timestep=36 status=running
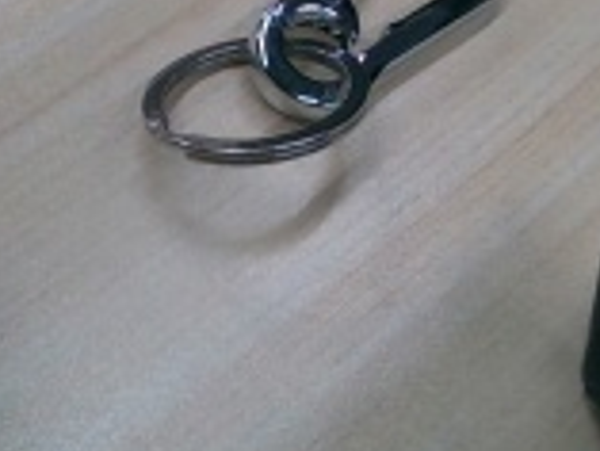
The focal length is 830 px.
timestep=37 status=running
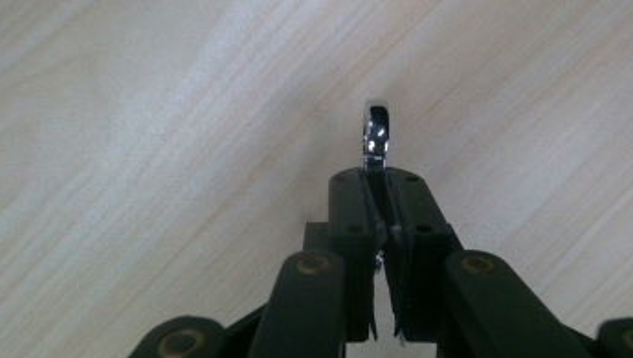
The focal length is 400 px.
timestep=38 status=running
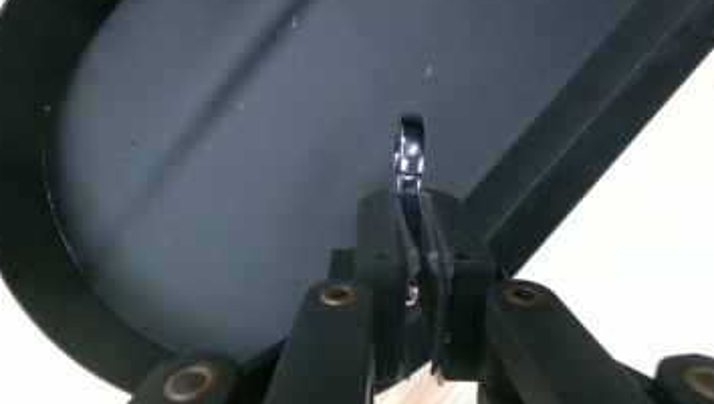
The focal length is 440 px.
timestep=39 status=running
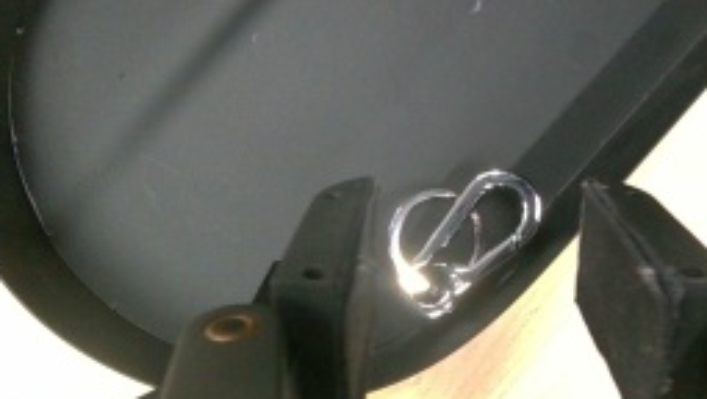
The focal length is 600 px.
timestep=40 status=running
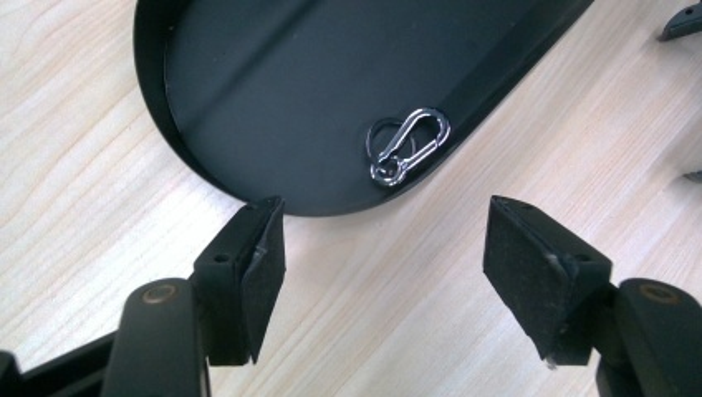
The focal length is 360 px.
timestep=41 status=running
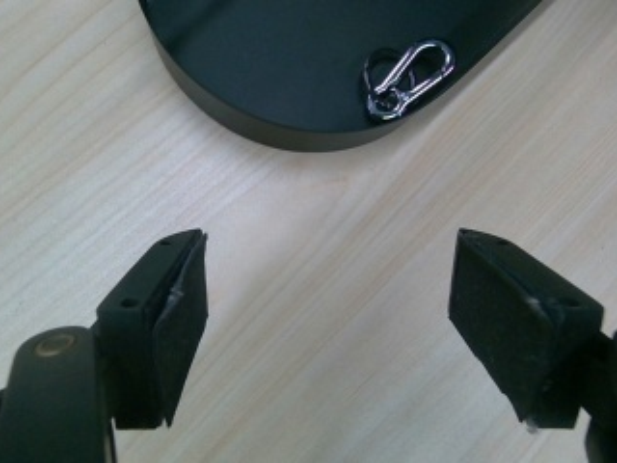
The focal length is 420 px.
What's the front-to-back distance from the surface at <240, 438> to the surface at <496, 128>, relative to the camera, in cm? 3.4
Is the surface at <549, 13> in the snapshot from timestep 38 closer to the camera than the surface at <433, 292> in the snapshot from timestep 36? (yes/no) No.
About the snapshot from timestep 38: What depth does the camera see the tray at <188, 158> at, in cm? 14.9
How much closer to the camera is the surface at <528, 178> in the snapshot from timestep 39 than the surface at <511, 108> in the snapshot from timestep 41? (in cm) 4.1
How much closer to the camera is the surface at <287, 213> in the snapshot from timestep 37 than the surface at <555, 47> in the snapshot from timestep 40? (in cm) 6.8
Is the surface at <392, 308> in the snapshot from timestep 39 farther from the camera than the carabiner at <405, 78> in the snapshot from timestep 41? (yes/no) No.
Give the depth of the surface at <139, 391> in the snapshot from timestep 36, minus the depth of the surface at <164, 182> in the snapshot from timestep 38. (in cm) -4.9
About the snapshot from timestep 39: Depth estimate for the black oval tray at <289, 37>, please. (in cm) 17.4
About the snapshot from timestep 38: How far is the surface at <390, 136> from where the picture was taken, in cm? 15.3
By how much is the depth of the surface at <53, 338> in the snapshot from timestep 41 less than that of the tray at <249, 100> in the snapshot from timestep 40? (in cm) 11.8
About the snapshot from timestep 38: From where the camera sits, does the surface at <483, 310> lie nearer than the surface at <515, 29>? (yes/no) Yes.
